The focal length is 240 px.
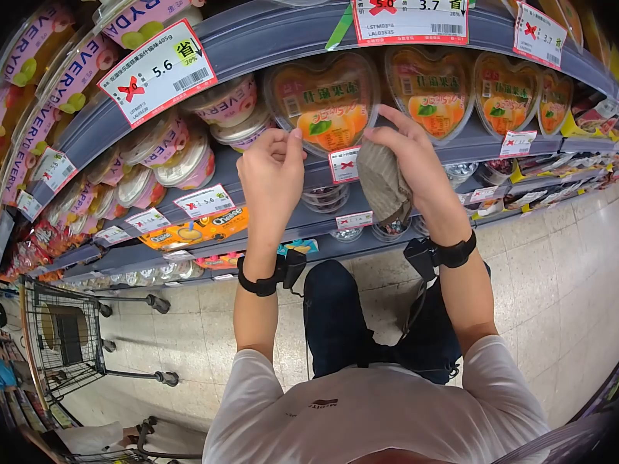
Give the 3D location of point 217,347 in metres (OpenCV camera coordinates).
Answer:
(-0.453, 0.572, 1.010)

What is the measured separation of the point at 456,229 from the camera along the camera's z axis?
0.260 metres

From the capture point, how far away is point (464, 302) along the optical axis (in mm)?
300

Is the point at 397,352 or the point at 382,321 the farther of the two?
the point at 382,321

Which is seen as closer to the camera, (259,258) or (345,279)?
(259,258)

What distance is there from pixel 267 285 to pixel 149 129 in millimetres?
279

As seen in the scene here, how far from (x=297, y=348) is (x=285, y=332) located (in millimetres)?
90

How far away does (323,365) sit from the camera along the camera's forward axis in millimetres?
590

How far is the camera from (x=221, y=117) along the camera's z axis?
0.865ft

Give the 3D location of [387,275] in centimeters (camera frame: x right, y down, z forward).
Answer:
(32.9, 18.4, 96.3)

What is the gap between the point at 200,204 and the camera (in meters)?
0.384

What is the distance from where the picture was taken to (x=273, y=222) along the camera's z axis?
0.286m

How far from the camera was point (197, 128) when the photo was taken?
327 mm

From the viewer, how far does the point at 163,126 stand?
9.36 inches

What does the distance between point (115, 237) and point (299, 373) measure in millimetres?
894

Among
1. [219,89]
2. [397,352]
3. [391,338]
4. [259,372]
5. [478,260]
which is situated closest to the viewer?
[219,89]

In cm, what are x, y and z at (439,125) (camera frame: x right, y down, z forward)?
(20.0, -16.5, 30.1)

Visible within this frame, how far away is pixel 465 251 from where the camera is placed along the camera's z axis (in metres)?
0.270

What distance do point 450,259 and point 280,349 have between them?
89.1cm

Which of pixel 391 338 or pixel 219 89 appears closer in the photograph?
pixel 219 89

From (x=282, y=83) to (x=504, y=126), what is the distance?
0.378 metres

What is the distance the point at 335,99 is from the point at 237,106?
135 millimetres

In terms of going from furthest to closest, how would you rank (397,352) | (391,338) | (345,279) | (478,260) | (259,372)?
(391,338) > (345,279) > (397,352) > (259,372) > (478,260)
